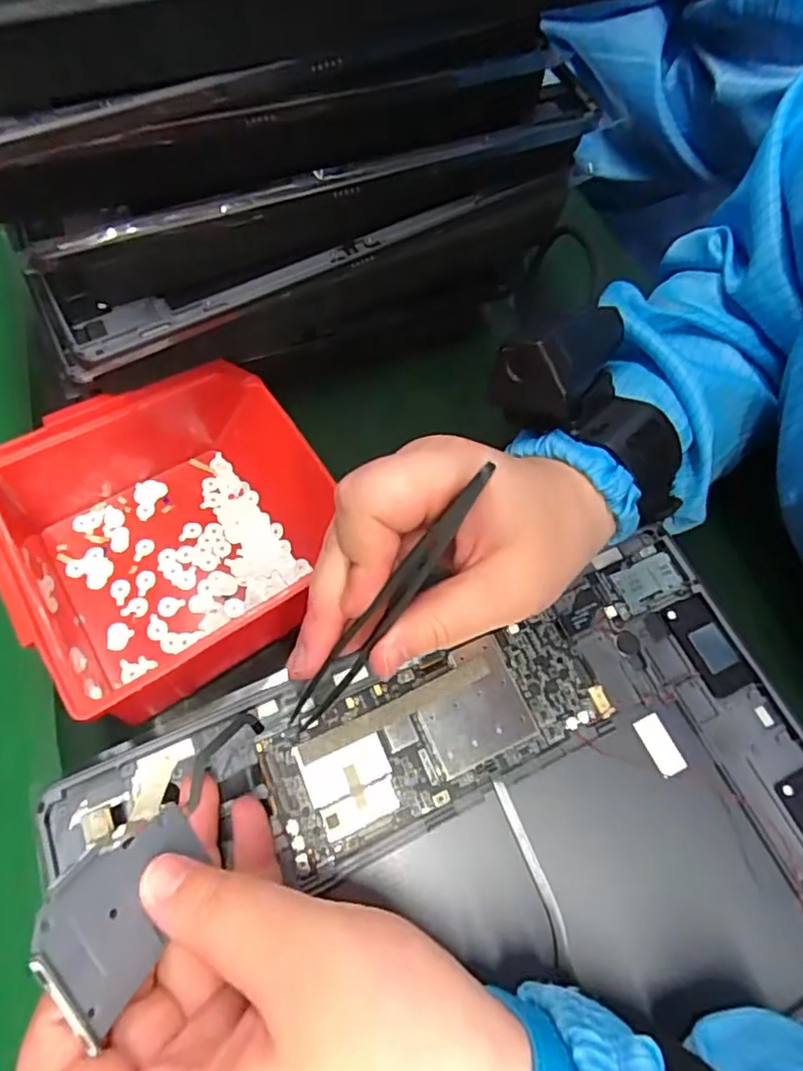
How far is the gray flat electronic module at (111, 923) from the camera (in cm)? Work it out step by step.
Opposite edges: (182, 810), (53, 1001)
Physical size ≈ 6.0 cm
Size in the image = √((182 − 53)² + (1001 − 810)²) = 230 px
Focal length ≈ 600 px
Depth = focal length × physical size ÷ size in the image = 600 × 6.0 ÷ 230 = 15.7 cm
